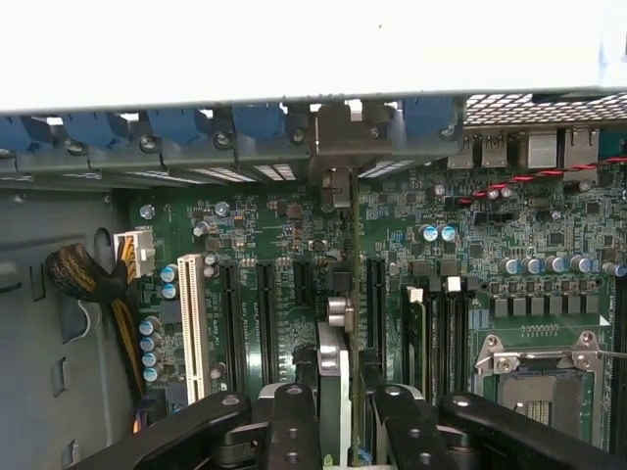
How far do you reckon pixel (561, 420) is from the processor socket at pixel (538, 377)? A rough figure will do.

Looks like 3 cm.

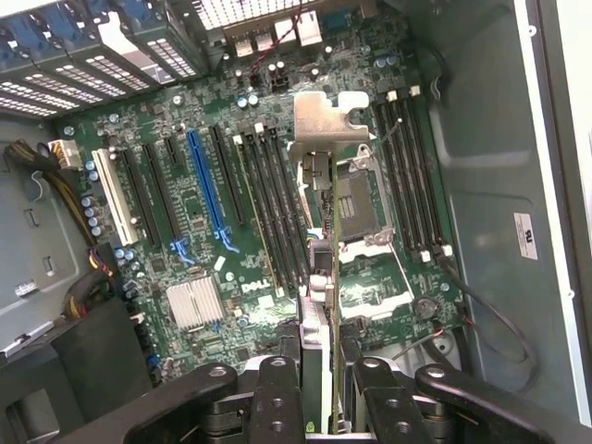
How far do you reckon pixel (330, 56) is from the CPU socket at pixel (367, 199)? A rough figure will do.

Looks like 13 cm.

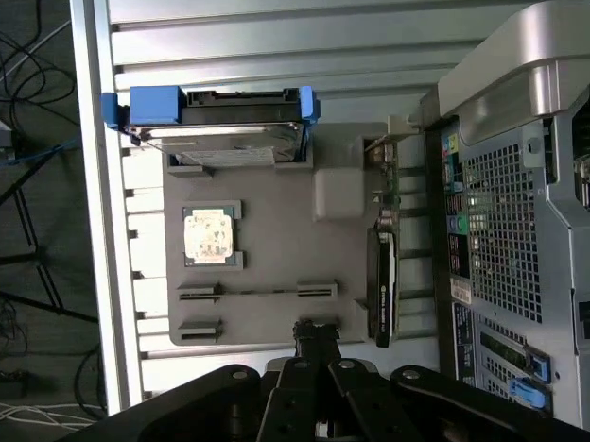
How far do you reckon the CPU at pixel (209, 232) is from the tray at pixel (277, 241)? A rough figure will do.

Looks like 6 cm.

